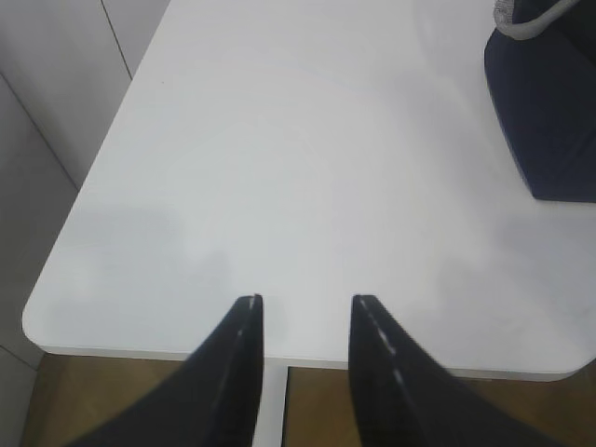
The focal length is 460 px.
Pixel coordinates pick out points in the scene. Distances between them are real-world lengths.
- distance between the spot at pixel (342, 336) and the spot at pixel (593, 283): 19.6 centimeters.
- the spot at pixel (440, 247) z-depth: 37.5 centimeters.
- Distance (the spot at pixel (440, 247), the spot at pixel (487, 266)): 3.8 centimeters.
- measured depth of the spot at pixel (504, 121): 43.7 centimeters.
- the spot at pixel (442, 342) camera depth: 32.7 centimeters.
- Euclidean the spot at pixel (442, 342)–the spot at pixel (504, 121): 22.8 centimeters.
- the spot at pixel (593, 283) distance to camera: 35.0 centimeters.
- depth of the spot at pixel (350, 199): 40.9 centimeters.
